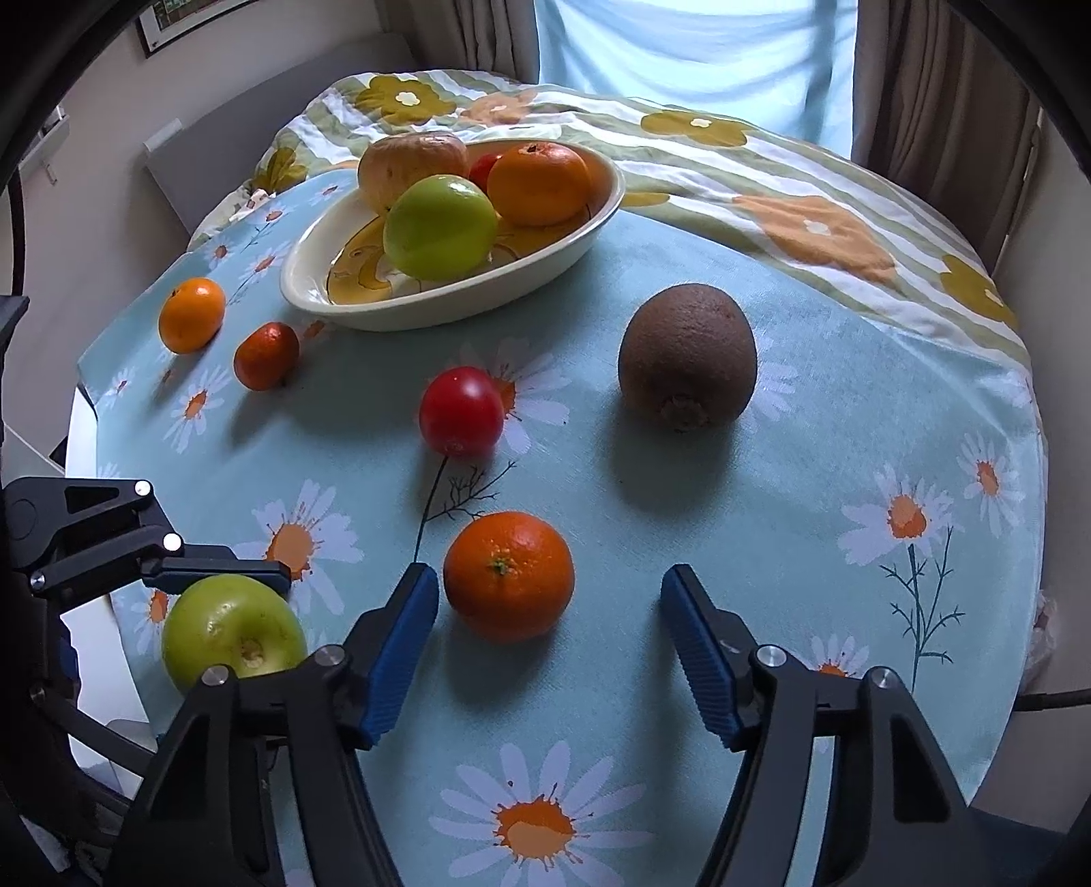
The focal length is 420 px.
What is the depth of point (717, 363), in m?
0.120
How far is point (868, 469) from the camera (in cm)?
12.9
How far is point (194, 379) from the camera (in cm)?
21.1
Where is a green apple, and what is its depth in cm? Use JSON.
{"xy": [440, 226], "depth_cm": 15.8}
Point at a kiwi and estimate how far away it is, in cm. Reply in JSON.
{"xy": [686, 355], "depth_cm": 12.2}
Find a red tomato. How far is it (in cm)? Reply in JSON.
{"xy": [461, 410], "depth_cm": 13.4}
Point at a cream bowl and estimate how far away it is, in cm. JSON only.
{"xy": [444, 304], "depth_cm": 15.4}
